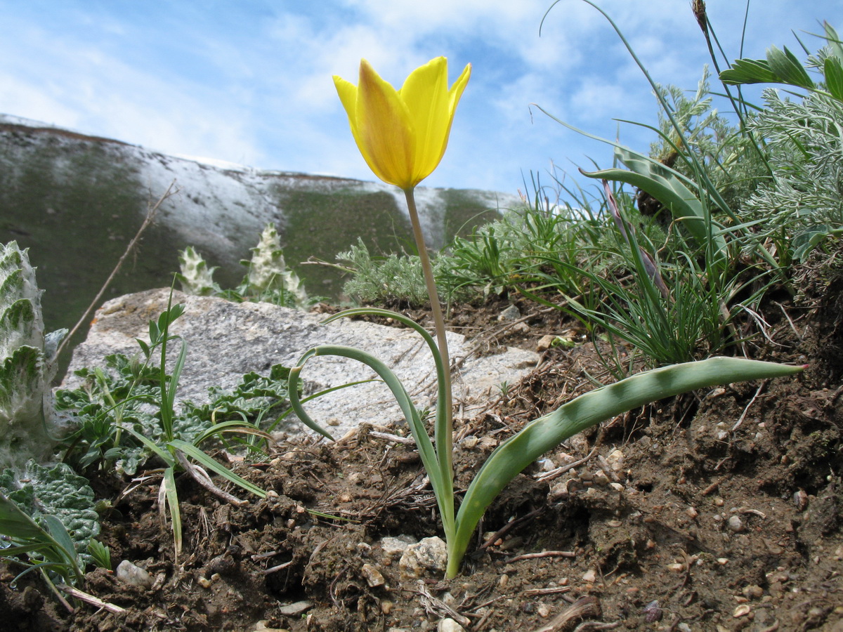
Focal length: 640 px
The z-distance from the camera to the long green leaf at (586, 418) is 19.3 cm.
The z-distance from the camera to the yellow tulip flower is 18.0 cm.
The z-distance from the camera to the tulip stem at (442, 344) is 20.3 cm.
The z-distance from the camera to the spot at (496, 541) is 21.9 cm.
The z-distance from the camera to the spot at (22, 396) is 25.0 cm.
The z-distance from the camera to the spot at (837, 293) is 23.2 cm.
